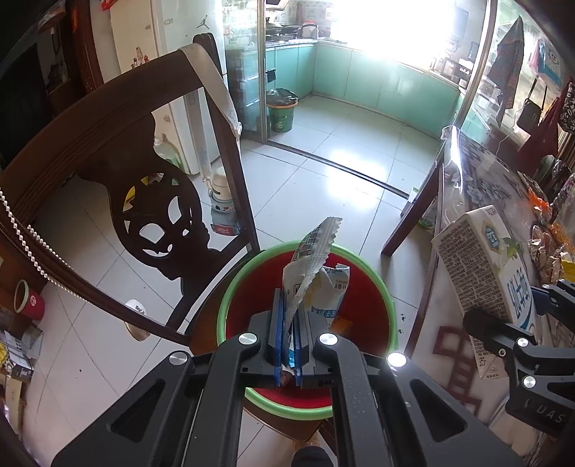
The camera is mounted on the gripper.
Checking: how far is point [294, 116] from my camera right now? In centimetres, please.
193.8 cm
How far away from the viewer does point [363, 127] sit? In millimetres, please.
1881 mm
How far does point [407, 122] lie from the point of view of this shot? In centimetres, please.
203.5 cm
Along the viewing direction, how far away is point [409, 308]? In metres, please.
0.934 m
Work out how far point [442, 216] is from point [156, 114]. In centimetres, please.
149.8 cm
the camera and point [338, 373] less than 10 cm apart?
yes
